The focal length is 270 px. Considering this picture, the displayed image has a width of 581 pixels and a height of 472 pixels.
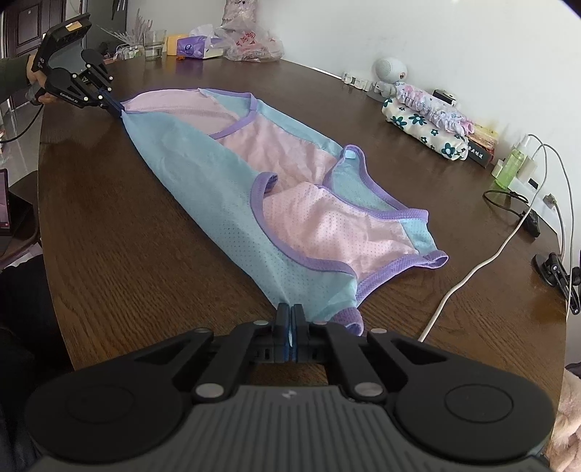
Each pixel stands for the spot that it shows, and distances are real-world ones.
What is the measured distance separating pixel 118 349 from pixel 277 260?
124mm

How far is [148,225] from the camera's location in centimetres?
20.4

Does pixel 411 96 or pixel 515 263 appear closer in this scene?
pixel 515 263

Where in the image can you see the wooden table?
(126, 236)

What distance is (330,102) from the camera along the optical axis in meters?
0.499

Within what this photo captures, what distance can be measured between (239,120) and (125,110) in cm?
19.8

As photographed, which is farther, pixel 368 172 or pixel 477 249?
pixel 368 172

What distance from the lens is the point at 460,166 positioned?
419 millimetres

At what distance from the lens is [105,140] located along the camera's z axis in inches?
11.29

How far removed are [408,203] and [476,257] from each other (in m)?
0.103

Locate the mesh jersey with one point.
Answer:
(233, 189)

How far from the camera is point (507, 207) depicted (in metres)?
0.363

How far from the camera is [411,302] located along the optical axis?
198 mm

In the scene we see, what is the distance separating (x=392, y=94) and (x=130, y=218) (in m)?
0.674

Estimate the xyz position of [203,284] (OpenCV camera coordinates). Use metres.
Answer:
(-0.060, 0.027, 0.178)

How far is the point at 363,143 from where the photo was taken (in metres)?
0.378

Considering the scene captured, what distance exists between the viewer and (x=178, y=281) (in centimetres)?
17.6

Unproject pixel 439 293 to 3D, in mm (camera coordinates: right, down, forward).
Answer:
(129, 42, 208)
